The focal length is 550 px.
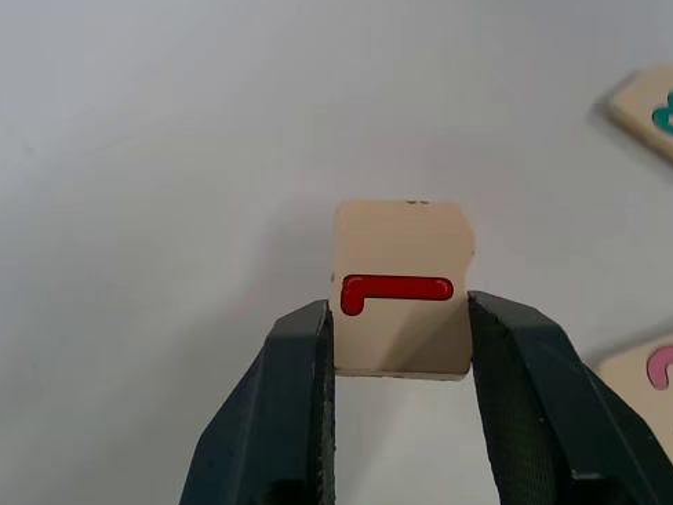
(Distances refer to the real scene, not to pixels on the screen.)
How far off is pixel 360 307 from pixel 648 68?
0.142 meters

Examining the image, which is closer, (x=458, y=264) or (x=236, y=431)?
(x=236, y=431)

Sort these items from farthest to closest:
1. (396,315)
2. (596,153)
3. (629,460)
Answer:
(596,153) > (396,315) > (629,460)

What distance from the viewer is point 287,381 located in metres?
0.071

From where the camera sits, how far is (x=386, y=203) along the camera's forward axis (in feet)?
0.359

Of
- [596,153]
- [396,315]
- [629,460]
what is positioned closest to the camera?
[629,460]

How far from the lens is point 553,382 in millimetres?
67

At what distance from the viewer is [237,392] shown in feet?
0.240

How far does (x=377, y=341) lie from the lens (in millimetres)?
98

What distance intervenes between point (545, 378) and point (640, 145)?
0.122 metres

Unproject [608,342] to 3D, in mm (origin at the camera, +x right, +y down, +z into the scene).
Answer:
(67, 22, 132)

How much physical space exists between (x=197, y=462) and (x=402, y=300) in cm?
4.8

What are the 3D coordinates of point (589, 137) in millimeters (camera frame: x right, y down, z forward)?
(76, -35, 162)

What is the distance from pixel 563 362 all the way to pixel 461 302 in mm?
30

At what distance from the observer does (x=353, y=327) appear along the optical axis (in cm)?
9.9

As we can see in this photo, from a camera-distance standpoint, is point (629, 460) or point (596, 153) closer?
point (629, 460)

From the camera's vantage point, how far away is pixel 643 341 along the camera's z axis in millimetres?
132

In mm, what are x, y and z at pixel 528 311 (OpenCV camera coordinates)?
(31, 9, 87)

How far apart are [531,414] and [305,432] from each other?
0.028 m

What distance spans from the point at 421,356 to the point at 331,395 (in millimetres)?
22

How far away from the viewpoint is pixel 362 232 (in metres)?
0.107

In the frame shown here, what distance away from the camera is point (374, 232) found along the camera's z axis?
106 millimetres
